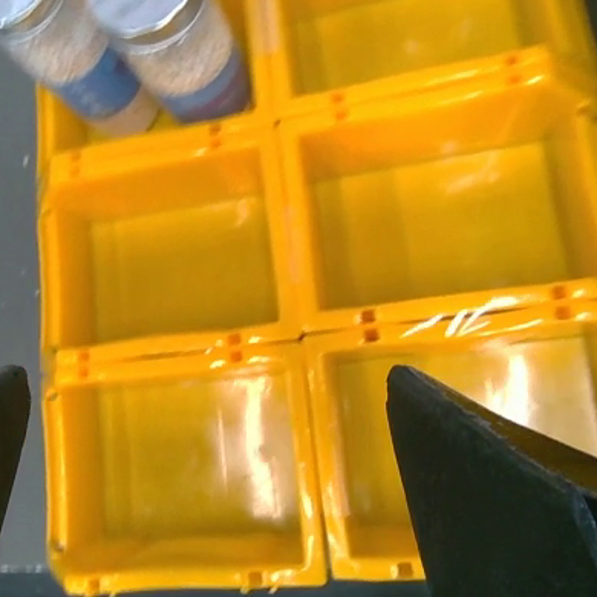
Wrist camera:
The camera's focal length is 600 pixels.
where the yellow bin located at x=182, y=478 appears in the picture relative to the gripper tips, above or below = below
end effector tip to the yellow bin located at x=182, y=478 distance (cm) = 26.1
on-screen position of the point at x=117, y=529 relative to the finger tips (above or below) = below
